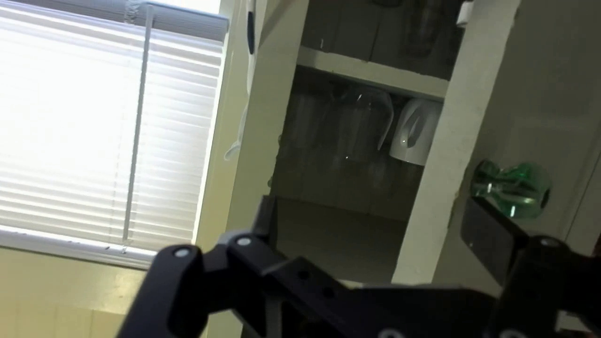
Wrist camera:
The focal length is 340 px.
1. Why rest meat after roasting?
To help it keep its juices
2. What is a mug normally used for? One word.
Drinking
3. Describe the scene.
A black gripper is in front of a cabinet that holds a white mug and some clear glassware. A green glass knob is on the right, and bright light comes through a window with white blinds on the left.
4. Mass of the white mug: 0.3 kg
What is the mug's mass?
The mug's mass is 0.3 kg.
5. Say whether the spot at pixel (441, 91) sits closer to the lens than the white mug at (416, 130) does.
Yes.
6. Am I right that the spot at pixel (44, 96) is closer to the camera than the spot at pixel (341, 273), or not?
No.
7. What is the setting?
It is indoors, at an open painted cabinet beside a window.
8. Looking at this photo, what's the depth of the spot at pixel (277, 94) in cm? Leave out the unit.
38.2
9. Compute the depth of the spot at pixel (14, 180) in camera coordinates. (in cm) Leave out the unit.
70.9
